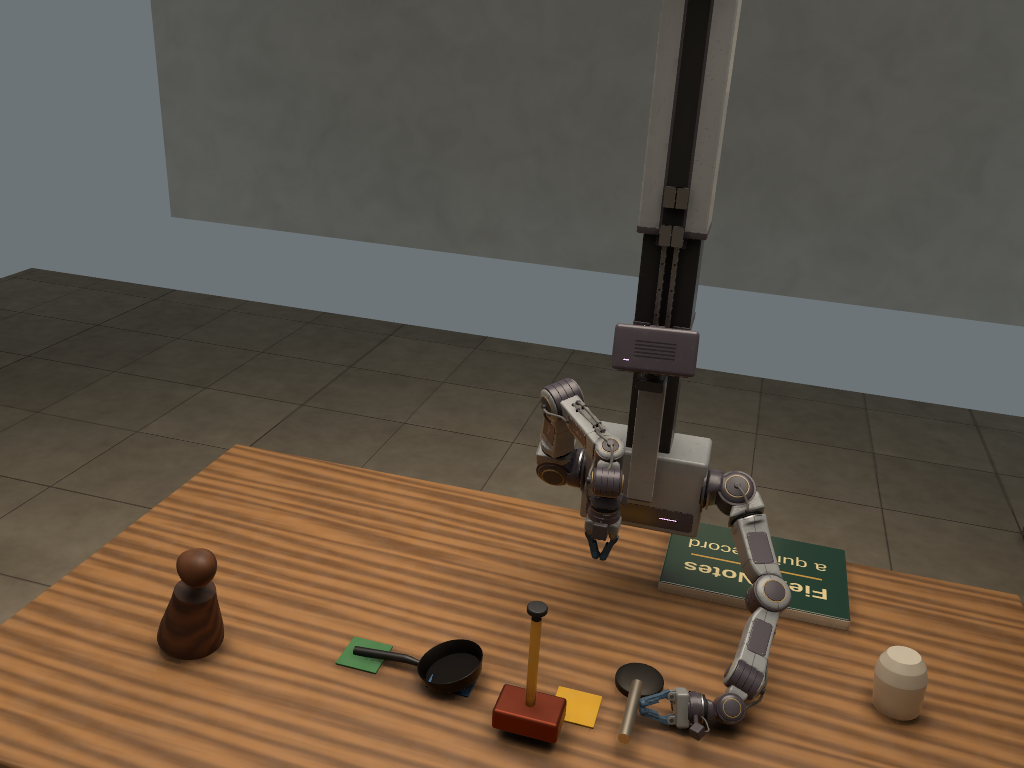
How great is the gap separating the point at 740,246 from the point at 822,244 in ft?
2.106

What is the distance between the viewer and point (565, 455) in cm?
225.5

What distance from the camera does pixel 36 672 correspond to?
2014 millimetres

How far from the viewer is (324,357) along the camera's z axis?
5843mm

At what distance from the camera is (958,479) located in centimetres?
474.5

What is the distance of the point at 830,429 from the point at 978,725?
335.1 cm

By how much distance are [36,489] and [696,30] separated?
3.664 meters

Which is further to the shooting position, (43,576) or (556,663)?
(43,576)

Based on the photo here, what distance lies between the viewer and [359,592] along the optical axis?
233.9cm

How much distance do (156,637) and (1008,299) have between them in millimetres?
6972

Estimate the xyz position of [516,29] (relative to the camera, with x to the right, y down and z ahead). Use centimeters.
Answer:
(3.7, -288.0, 744.1)

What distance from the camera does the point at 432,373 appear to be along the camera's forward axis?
224.06 inches

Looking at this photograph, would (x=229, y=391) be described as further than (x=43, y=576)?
Yes

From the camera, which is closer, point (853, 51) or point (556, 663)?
point (556, 663)

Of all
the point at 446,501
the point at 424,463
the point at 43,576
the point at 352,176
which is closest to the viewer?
the point at 446,501

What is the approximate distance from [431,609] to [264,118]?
706.6cm

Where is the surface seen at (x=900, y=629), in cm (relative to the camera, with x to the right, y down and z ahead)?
(98.1, 62.0, 231.3)

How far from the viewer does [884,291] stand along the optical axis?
24.201 ft

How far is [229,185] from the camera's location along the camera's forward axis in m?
8.709

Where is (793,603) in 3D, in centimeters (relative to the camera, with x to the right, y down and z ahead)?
(71.7, 55.9, 233.2)

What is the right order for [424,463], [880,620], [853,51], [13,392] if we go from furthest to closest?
1. [853,51]
2. [13,392]
3. [424,463]
4. [880,620]

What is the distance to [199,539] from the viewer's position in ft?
8.274

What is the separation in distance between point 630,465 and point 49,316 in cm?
539.2
